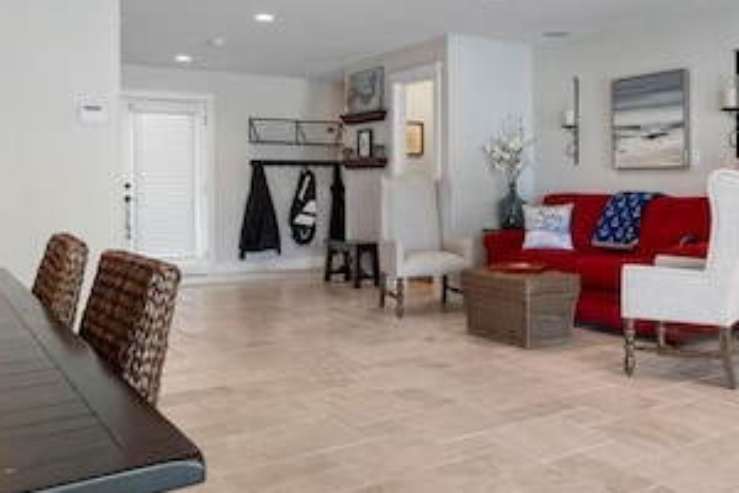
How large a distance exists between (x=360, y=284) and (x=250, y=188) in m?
2.01

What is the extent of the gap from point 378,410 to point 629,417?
1123mm

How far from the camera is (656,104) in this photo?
222 inches

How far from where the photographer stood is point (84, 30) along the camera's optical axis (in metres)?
4.91

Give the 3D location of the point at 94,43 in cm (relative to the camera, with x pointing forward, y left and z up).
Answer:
(493, 168, 128)

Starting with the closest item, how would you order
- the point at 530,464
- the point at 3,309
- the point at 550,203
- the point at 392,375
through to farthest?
1. the point at 3,309
2. the point at 530,464
3. the point at 392,375
4. the point at 550,203

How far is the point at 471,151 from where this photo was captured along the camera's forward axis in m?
6.68

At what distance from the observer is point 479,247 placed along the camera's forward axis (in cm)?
636

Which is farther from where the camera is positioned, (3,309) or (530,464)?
(530,464)

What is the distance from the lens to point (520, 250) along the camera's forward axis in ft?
19.3

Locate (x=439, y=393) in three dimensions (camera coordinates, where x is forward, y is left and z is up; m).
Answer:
(3.77, -0.36, -0.71)

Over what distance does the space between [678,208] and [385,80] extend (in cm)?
345

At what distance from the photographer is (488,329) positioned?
4.98 meters

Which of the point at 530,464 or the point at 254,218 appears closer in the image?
the point at 530,464

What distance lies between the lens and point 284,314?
20.7ft

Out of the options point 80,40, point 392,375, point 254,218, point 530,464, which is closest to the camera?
point 530,464

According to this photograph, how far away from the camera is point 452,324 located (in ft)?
18.5

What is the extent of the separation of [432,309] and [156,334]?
4.97 m

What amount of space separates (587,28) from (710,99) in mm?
1306

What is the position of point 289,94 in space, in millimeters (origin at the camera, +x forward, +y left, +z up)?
(9235, 919, 1845)

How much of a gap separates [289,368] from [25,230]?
1828 mm

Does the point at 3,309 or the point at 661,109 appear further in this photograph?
the point at 661,109

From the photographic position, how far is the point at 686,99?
17.8 feet
